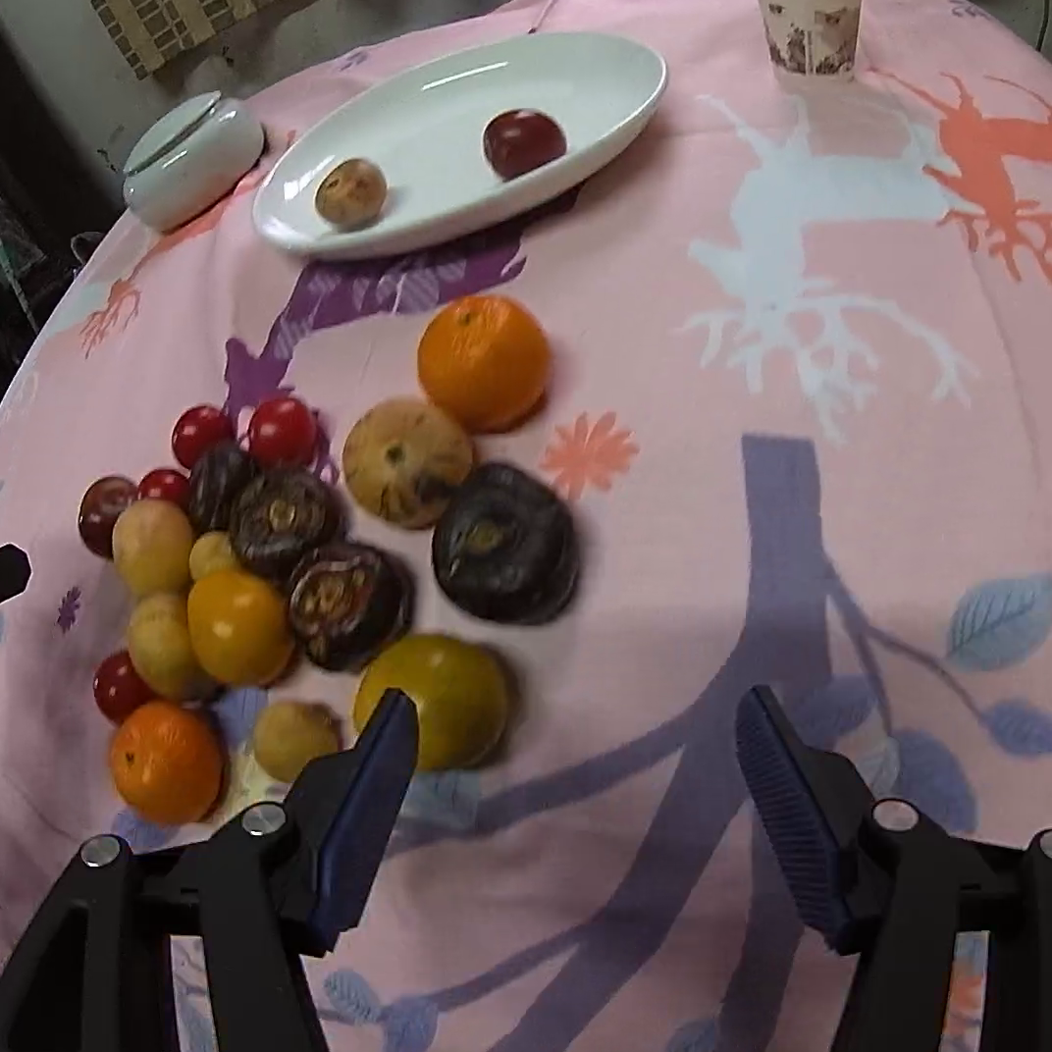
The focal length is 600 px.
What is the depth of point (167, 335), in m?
0.303
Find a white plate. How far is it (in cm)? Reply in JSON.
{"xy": [422, 123], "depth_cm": 33.0}
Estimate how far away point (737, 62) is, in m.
0.291
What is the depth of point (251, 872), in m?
0.061
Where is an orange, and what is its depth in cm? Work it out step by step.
Position in the image: (482, 348)
Edges: (444, 410), (526, 311)
Apparent span = sqrt((526 - 444)**2 + (410 - 311)**2) = 129 px
Actual span ~ 4.3 cm
Depth = focal length * actual span / apparent span = 600 * 4.3 / 129 = 20.0 cm
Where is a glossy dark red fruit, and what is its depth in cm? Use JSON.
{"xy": [204, 424], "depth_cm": 22.5}
